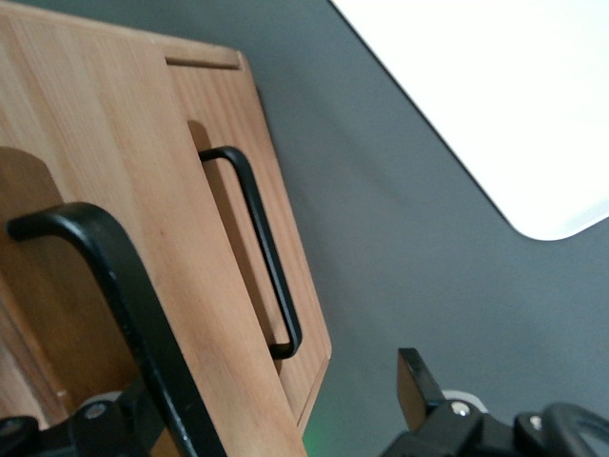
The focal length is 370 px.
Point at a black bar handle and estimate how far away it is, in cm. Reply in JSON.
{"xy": [83, 224], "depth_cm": 10.6}
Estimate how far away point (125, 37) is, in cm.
17.5
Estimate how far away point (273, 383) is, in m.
0.224
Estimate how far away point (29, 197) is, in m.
0.123
